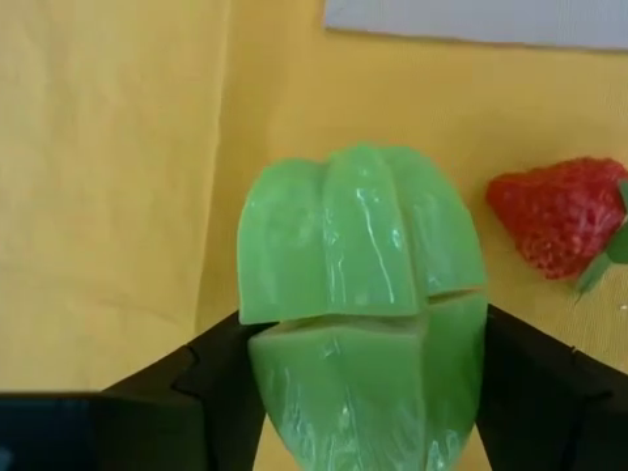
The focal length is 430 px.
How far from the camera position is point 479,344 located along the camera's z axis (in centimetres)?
8.4

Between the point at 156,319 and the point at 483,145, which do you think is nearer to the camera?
the point at 483,145

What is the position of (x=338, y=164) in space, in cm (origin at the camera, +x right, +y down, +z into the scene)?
(0.5, -1.5, 8.8)

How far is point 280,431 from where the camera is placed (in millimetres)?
84

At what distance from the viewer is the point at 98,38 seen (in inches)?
5.77

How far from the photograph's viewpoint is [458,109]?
123 millimetres

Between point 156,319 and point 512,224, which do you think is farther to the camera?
point 156,319

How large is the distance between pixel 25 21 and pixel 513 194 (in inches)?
6.80

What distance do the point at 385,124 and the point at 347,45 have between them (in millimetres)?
27

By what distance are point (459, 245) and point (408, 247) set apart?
0.042 ft

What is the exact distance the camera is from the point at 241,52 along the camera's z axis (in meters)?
0.136

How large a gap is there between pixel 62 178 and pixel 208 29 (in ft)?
0.238

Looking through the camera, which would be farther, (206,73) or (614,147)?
(206,73)

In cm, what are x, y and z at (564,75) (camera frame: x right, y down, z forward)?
(7.1, -4.5, 11.7)

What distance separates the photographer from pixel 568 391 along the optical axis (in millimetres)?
59

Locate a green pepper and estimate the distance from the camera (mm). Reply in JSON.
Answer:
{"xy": [361, 296], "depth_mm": 78}

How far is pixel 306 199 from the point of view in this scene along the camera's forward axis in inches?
3.37

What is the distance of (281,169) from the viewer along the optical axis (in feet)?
0.303
